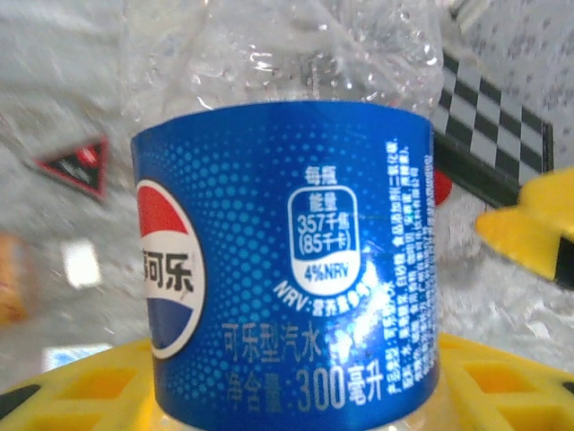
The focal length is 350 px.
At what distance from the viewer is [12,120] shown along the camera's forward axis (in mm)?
290

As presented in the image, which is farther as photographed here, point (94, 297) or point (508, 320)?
point (508, 320)

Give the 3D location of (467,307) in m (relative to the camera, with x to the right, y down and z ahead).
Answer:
(0.195, 0.101, 0.387)

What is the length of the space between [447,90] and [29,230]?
488 millimetres

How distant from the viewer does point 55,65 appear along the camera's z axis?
323 mm

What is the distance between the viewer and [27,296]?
8.20 inches

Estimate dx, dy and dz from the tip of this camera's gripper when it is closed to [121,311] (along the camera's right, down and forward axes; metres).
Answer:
(-0.130, 0.037, 0.172)

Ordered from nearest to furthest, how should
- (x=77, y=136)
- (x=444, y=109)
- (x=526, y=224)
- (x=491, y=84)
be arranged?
(x=526, y=224)
(x=77, y=136)
(x=444, y=109)
(x=491, y=84)

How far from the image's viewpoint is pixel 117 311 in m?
0.264

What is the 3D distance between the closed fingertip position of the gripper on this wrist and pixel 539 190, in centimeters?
14.4

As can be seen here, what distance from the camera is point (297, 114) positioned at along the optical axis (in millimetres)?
50

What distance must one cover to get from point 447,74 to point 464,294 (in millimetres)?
297

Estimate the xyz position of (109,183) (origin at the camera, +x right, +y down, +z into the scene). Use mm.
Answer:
(-155, -28, 298)

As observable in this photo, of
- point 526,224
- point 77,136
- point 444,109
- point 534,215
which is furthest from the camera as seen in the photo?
point 444,109

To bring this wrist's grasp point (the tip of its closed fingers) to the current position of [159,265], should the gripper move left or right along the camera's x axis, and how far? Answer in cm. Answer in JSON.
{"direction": "left", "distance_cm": 2.3}

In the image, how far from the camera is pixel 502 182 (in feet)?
1.431

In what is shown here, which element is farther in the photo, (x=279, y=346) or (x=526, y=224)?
(x=526, y=224)

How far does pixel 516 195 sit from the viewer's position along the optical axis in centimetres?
44.1

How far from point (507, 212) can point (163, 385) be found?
274 mm

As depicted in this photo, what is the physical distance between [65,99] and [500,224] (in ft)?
1.246

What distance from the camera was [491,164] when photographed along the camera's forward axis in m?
0.437

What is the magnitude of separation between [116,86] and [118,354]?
1.086 feet

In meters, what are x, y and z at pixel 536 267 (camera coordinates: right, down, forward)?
(0.176, 0.037, 0.249)

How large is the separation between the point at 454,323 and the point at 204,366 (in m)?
0.382

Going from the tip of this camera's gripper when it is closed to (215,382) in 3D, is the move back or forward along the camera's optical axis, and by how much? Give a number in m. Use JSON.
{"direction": "back", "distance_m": 0.041}

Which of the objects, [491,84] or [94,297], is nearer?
[94,297]

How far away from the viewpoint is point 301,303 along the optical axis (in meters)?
0.049
